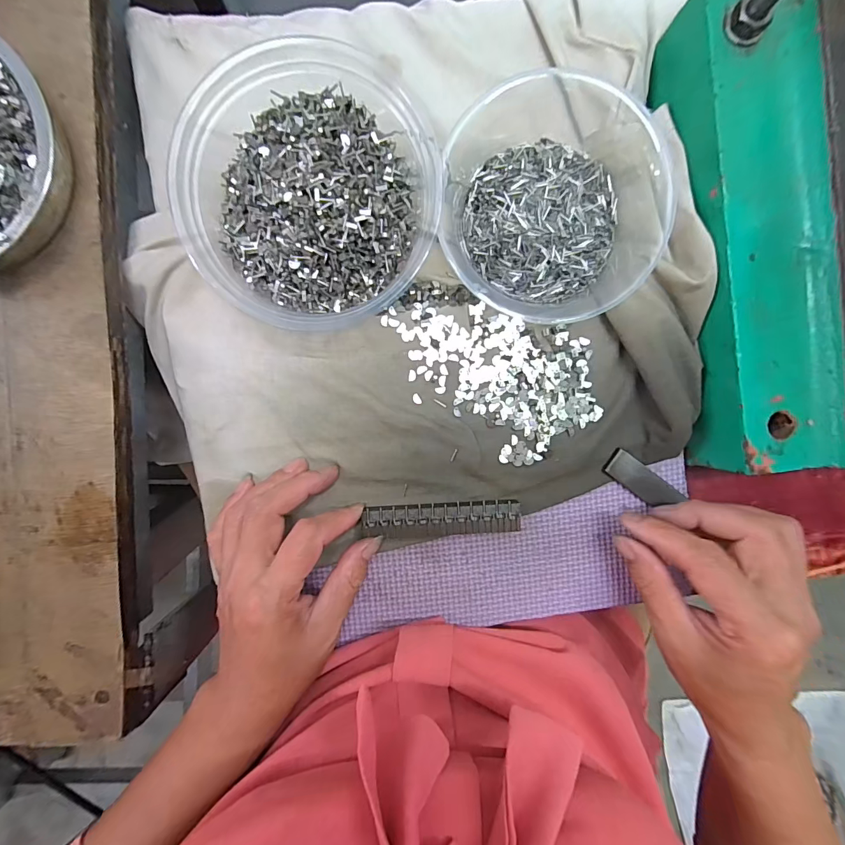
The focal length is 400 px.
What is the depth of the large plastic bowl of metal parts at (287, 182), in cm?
22.1
